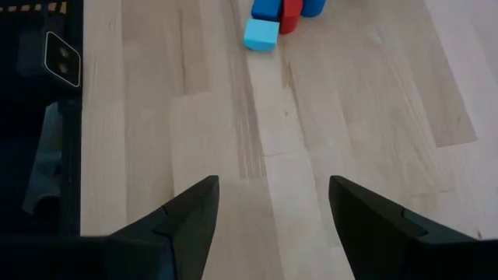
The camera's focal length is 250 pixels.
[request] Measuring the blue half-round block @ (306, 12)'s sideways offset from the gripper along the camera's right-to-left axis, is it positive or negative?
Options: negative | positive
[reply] negative
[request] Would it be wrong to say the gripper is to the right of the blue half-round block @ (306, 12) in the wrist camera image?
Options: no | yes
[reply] yes
